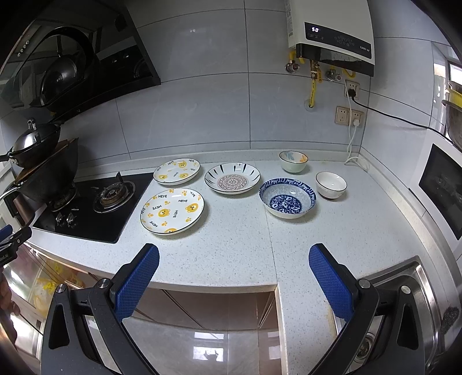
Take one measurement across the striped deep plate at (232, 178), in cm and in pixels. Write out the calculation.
Actual size ≈ 19.7 cm
Edge pixels: (204, 178), (259, 178)
Size in the image = 259 − 204 = 55 px
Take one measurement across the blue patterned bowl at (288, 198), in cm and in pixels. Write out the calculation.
Actual size ≈ 16.9 cm
Edge pixels: (259, 196), (316, 200)
Size in the image = √((316 − 259)² + (200 − 196)²) = 57 px
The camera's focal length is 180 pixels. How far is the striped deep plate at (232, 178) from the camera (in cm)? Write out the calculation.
Distance = focal length × actual size ÷ size in the image = 180 × 19.7 ÷ 55 = 64.5 cm
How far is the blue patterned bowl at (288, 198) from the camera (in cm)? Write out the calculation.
Distance = focal length × actual size ÷ size in the image = 180 × 16.9 ÷ 57 = 53.4 cm
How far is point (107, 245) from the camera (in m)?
0.411
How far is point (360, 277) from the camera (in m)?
0.290
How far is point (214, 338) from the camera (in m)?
0.795
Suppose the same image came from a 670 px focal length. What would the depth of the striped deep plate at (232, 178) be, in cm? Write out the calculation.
Distance = focal length × actual size ÷ size in the image = 670 × 19.7 ÷ 55 = 240.0 cm
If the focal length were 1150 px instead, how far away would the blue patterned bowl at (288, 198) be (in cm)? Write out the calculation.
Distance = focal length × actual size ÷ size in the image = 1150 × 16.9 ÷ 57 = 341.0 cm
